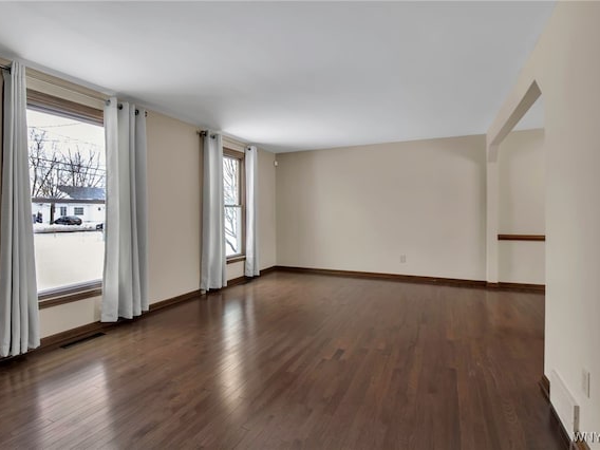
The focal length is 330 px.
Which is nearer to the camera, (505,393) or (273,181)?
(505,393)

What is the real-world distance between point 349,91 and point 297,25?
1.29 m

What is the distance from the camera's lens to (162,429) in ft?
5.96

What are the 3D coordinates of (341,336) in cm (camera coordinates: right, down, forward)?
(41, 109, 322)

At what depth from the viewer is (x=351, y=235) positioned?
6288mm

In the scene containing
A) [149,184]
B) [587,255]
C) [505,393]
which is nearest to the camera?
[587,255]

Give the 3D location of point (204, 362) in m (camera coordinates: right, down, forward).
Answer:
(-0.77, 1.11, 2.65)

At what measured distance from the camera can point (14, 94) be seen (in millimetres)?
2616

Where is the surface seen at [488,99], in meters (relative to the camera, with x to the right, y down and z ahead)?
(2.10, -1.40, 3.68)

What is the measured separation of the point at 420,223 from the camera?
18.9ft

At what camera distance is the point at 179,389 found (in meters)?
2.24

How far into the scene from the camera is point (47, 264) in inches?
121

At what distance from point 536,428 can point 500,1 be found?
2451 mm

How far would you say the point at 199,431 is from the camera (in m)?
1.80

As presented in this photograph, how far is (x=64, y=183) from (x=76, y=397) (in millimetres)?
2077

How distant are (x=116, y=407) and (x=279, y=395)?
1010mm

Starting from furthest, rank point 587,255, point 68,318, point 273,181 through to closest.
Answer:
1. point 273,181
2. point 68,318
3. point 587,255

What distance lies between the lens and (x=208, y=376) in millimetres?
2423

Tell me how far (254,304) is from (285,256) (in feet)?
8.50

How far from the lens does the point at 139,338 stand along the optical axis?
3.19 m

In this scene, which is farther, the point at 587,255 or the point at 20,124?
the point at 20,124

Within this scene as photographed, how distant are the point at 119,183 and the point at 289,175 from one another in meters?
3.76

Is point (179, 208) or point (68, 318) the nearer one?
point (68, 318)
